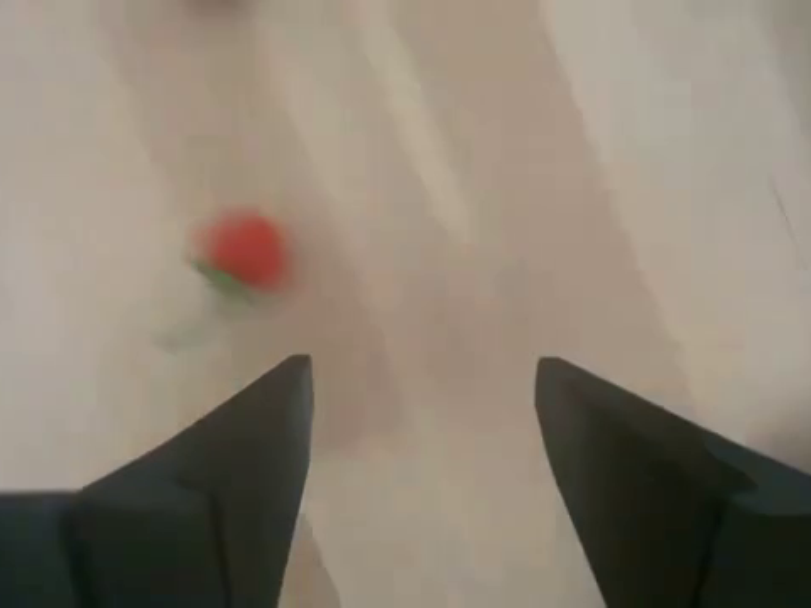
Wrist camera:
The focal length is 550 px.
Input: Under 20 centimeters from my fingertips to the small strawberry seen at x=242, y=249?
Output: yes
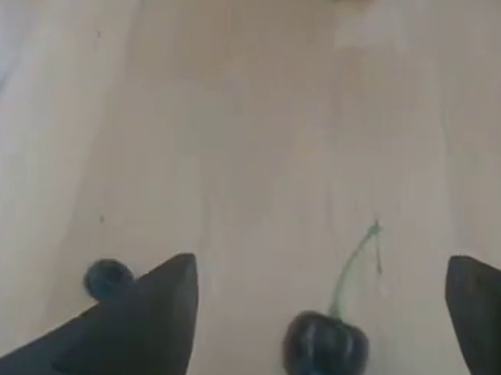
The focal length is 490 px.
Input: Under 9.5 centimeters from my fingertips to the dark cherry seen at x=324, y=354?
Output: yes
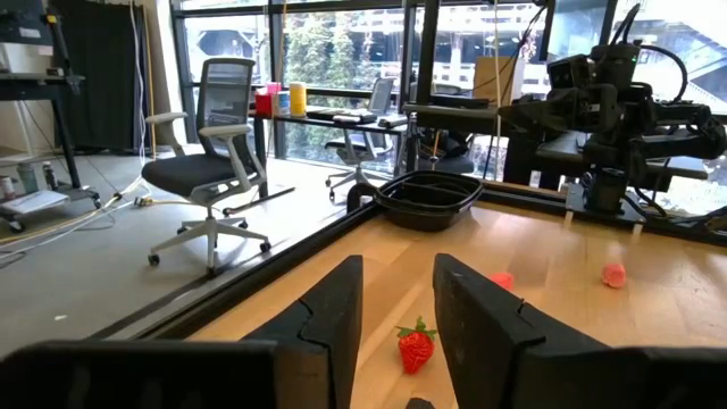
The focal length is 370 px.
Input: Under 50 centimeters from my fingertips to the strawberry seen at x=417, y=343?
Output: yes
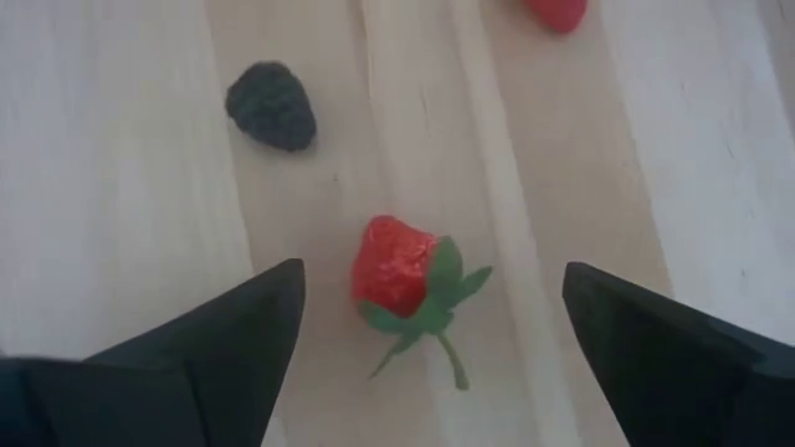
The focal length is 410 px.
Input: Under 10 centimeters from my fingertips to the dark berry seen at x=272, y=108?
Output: yes
